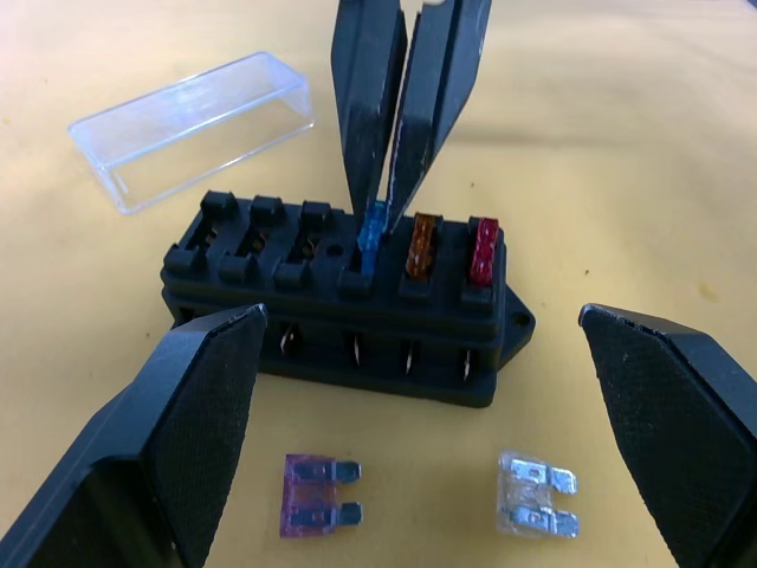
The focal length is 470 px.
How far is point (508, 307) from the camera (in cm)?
14.8
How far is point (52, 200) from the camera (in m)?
0.19
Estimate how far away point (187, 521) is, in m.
0.07
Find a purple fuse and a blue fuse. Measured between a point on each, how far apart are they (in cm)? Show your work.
Purple fuse: at (316, 495), depth ≈ 11.6 cm
Blue fuse: at (370, 228), depth ≈ 13.0 cm
Offset across the image ≈ 6.9 cm
Depth offset = 13.0 − 11.6 = 1.4 cm
Distance = √(offset across the image² + depth offset²) = √(6.9² + 1.4²) = 7.0 cm
